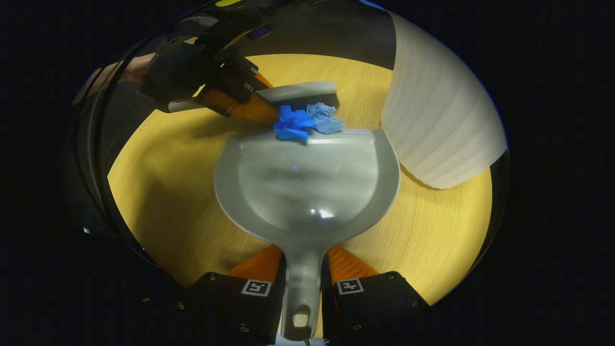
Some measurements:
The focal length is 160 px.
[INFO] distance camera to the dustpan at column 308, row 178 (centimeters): 18
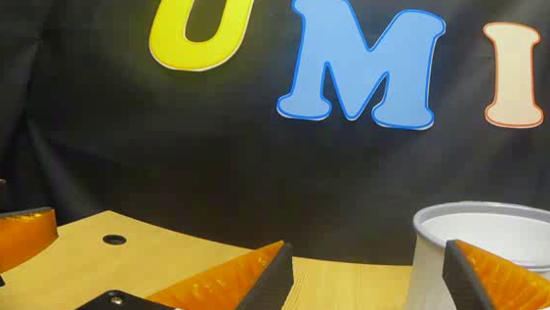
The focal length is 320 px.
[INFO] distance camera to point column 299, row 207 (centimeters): 63
